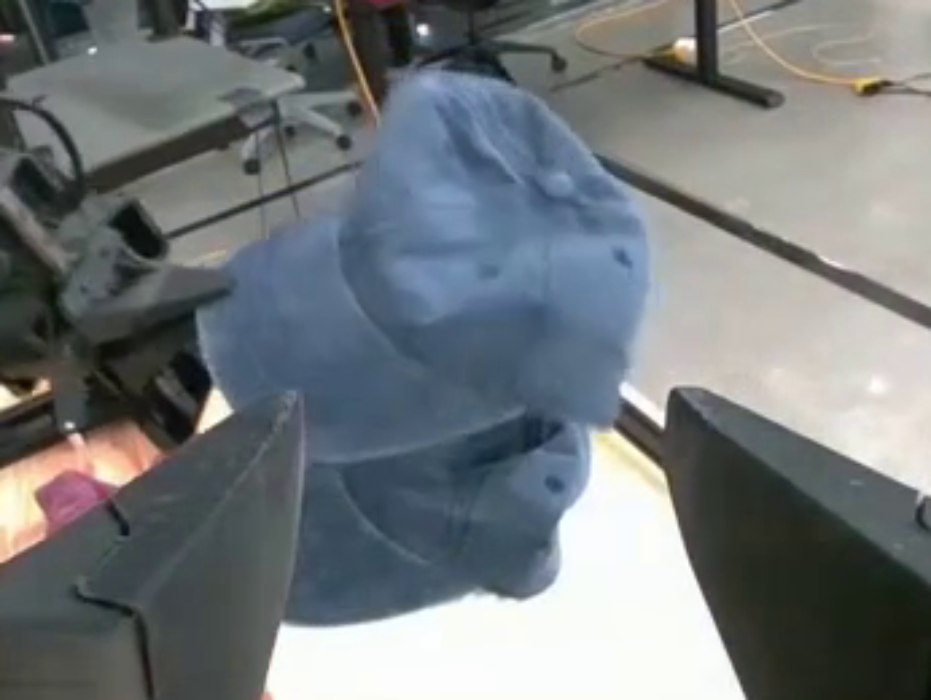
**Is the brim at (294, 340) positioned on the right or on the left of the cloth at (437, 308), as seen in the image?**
Left

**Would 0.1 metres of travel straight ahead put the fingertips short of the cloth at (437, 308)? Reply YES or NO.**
YES

